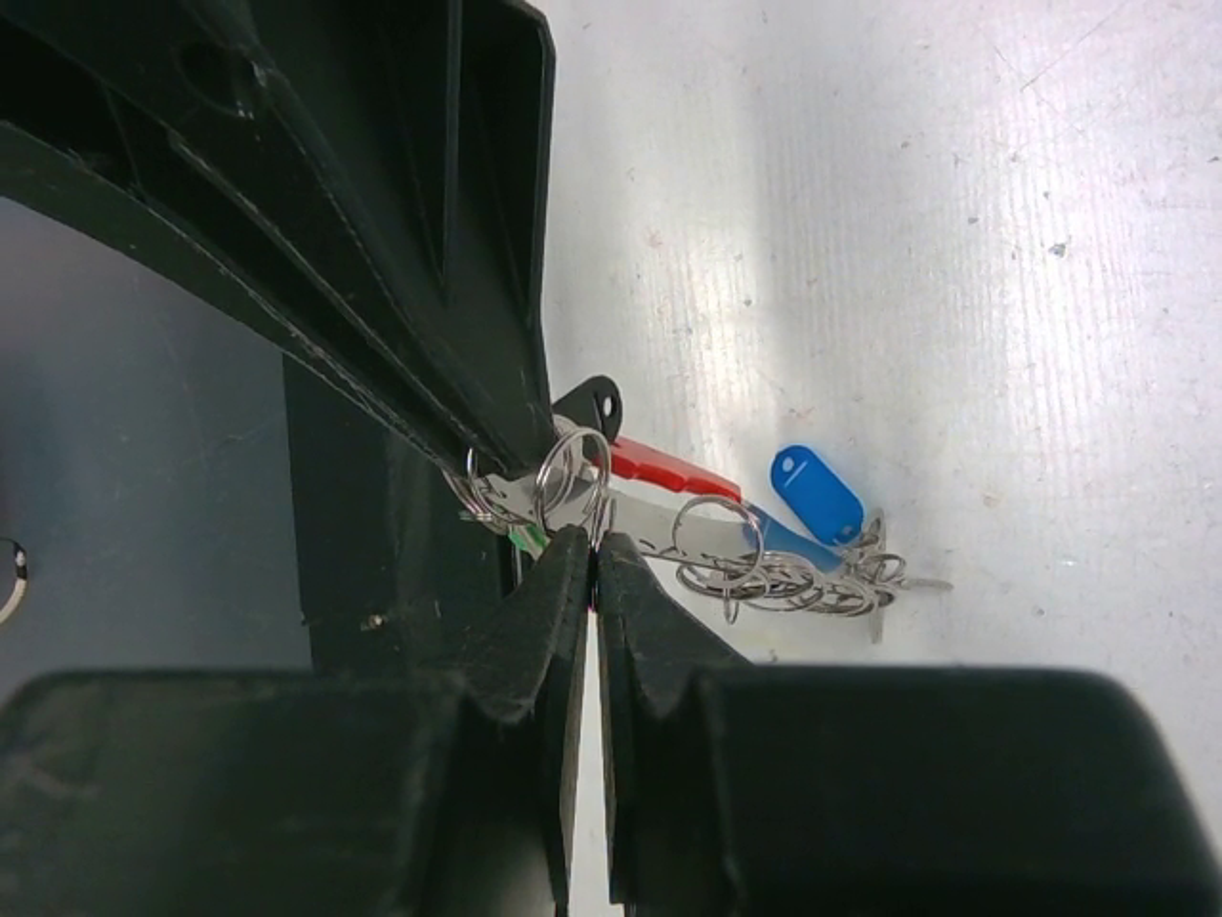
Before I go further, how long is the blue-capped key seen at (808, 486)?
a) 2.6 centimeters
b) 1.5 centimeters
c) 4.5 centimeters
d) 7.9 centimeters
c
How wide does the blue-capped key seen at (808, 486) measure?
2.1 centimeters
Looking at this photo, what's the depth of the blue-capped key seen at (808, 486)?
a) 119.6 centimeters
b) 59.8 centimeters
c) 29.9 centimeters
c
